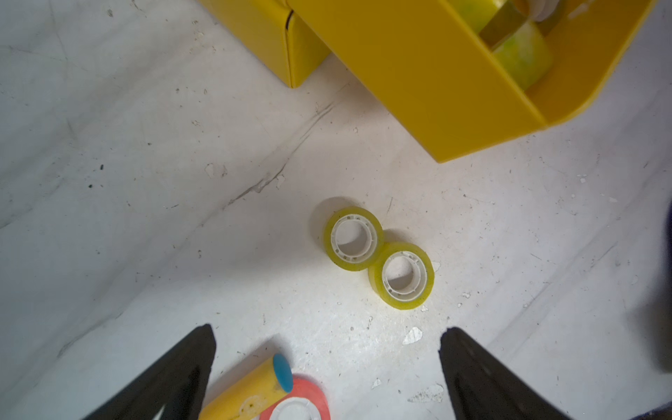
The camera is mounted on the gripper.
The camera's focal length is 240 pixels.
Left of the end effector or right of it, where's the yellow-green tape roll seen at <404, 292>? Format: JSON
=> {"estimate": "right"}
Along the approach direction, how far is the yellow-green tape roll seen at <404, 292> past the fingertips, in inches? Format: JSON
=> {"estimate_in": 3.0}
